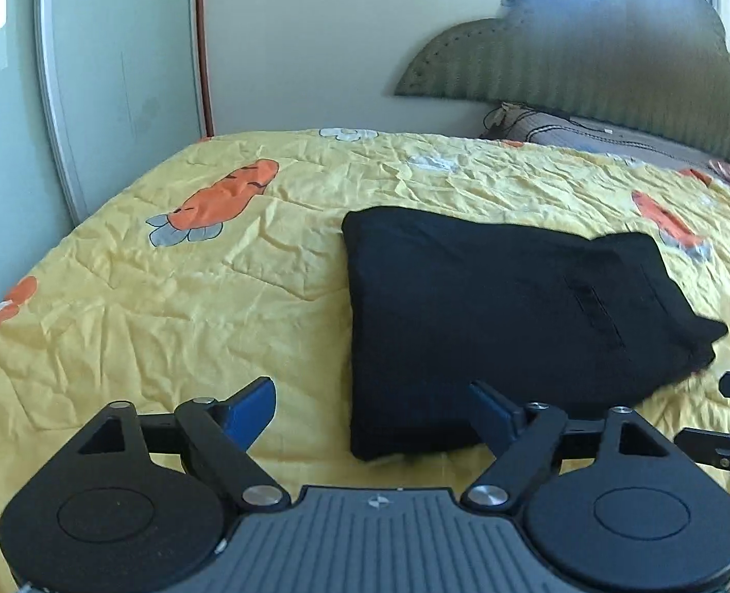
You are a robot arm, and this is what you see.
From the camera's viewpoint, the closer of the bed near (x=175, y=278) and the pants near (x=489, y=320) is the pants.
